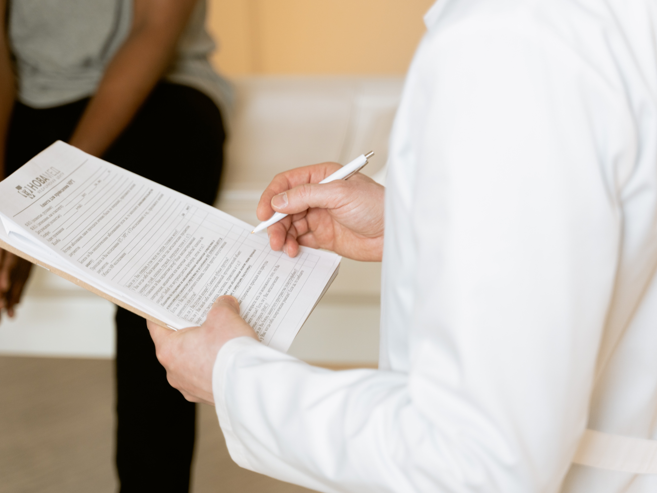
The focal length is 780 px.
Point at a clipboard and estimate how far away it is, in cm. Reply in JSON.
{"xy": [64, 275], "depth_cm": 61.1}
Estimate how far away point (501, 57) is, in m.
0.423
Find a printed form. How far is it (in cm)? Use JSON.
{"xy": [153, 245], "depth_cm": 66.3}
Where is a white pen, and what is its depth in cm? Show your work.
Pixel: (335, 176)
Endpoints: (252, 233), (373, 152)
Size in pixels = sqrt((373 - 252)^2 + (233 - 152)^2) = 146 px
Actual size ≈ 13.2 cm
Depth = focal length * actual size / size in pixels = 780 * 13.2 / 146 = 70.5 cm
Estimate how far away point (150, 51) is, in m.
0.988
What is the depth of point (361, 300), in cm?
101.8
